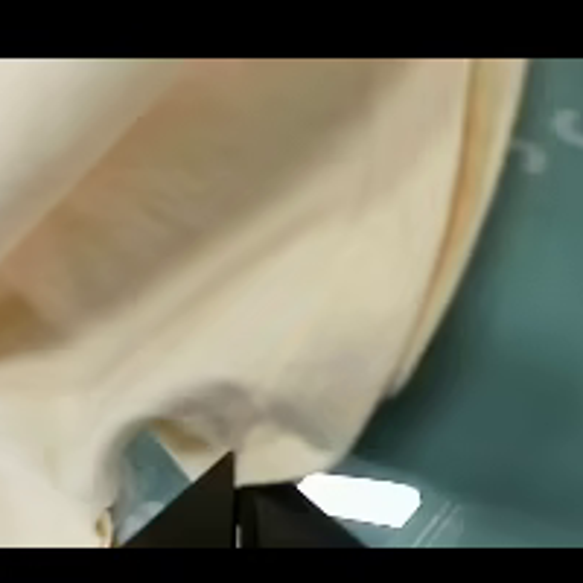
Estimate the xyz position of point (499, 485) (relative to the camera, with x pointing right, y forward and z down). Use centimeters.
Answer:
(4.0, 13.1, 3.8)

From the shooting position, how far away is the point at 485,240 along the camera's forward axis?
11.6cm

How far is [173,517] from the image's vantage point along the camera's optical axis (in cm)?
14.1

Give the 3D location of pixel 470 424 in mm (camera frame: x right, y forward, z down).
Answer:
(34, 130, 26)

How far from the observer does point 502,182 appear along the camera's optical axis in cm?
11.2

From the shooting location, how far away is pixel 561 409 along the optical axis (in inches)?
4.67

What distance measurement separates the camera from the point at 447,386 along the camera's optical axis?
131mm

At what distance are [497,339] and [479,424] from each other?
19 millimetres

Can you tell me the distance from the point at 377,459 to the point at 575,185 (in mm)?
72

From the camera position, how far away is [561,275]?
110 millimetres

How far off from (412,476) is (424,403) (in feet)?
0.063

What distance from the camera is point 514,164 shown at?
0.110 metres

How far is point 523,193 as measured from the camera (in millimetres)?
110

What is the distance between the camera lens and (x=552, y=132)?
0.342ft

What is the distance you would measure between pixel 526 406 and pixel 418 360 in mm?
21

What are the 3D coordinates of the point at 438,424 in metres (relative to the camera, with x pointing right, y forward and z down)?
(0.029, 0.135, 0.027)
